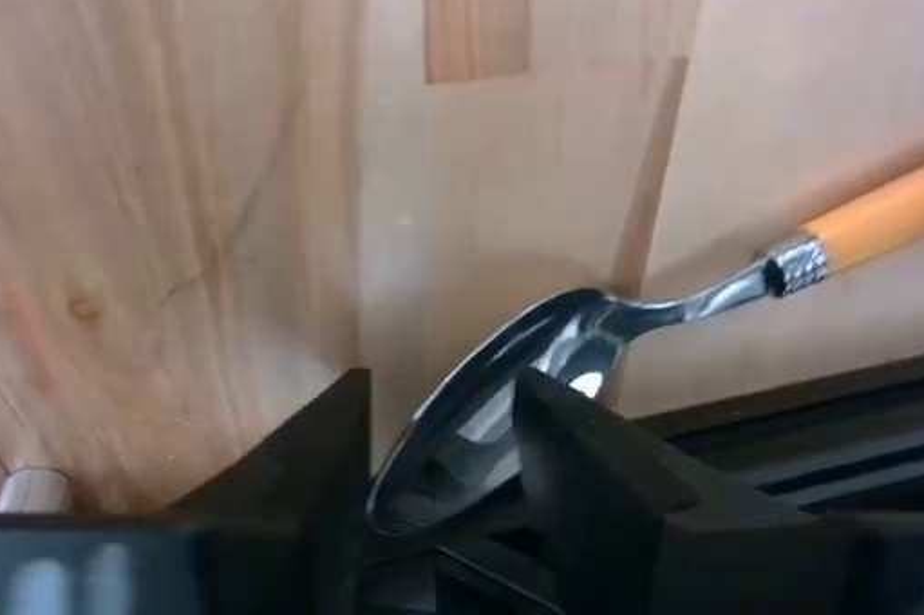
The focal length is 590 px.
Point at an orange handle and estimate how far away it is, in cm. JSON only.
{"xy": [899, 201], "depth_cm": 12.0}
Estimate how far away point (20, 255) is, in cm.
9.0
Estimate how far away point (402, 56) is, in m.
0.089
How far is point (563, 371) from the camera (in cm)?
11.7
